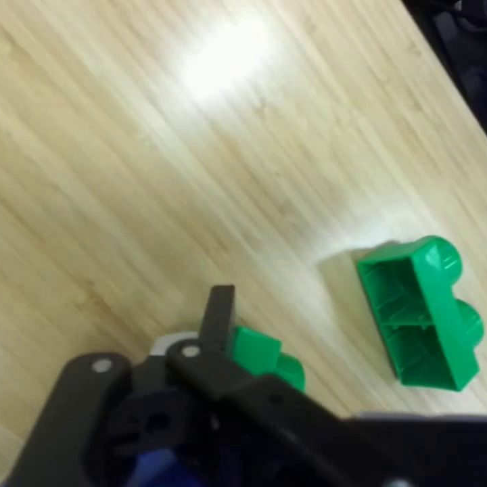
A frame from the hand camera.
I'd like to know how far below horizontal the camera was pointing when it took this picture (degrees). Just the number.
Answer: 66
